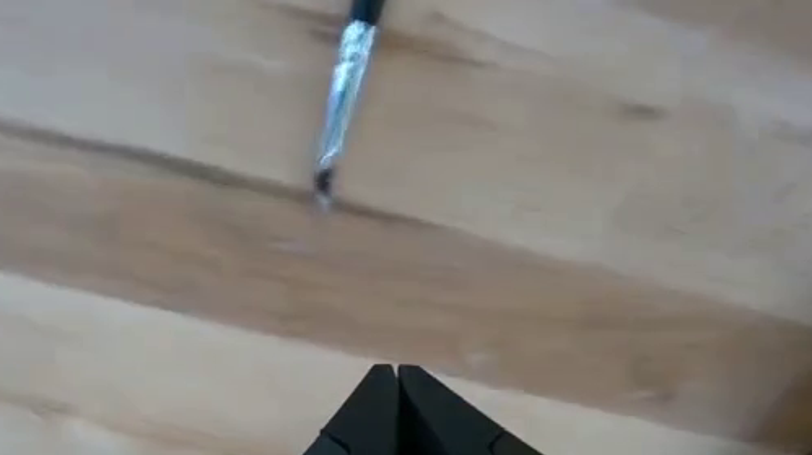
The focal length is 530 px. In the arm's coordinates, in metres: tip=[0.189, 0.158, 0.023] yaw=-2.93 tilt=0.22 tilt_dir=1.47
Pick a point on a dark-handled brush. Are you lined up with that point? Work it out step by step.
Dark-handled brush: pixel (362, 30)
Going straight down, the gripper lands at: (402, 287)
Error right in the picture ~ -0.011 m
Error up in the picture ~ 0.062 m
Picture right, in the arm's axes = (cos(yaw), sin(yaw)) = (cos(-2.93), sin(-2.93)) = (-0.978, -0.210)
Picture up, in the arm's axes = (-sin(yaw), cos(yaw)) = (0.210, -0.978)
Move = error right * picture right + error up * picture up = -0.011 * (-0.978, -0.210) + 0.062 * (0.210, -0.978) = (0.024, -0.058) m
New position = tip + move = (0.189, 0.158) + (0.024, -0.058) = (0.213, 0.100) m
Distance to move = sqrt(0.024**2 + (-0.058)**2) = 0.063 m
Lined up (within 0.02 m)? 0.063 >= 0.02, so no
